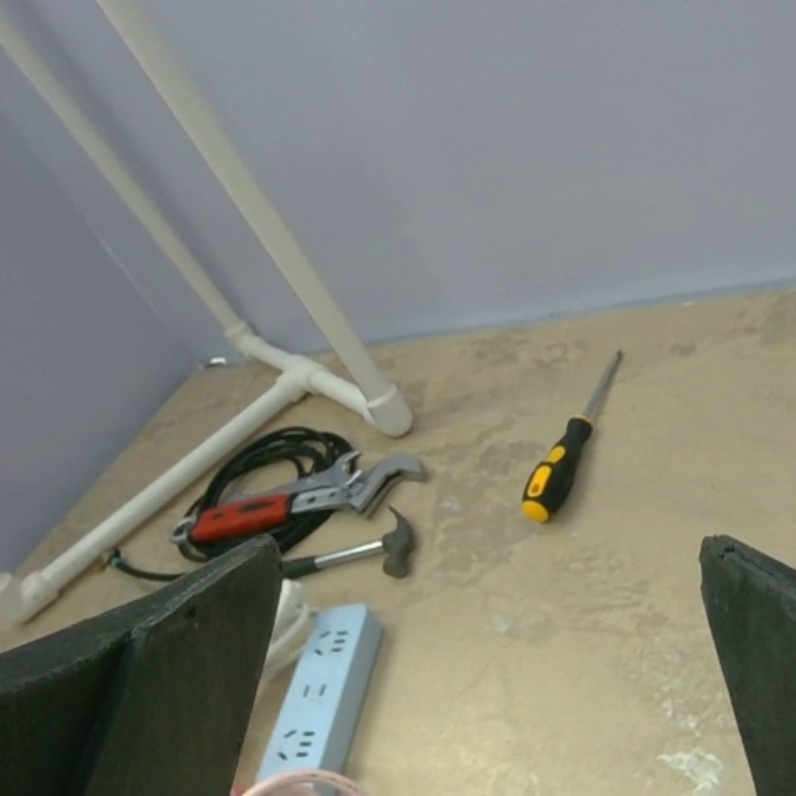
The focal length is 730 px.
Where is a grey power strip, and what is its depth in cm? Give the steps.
Location: (312, 736)
Edge pixels: (290, 686), (360, 709)
Apparent span = √((360 − 290)² + (709 − 686)²) = 74 px
Physical span ≈ 4.8 cm
Distance from the camera = focal length × physical span ÷ apparent span = 730 × 4.8 ÷ 74 = 47.4 cm
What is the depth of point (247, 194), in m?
0.54
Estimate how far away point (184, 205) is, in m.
0.84
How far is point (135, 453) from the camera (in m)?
0.89
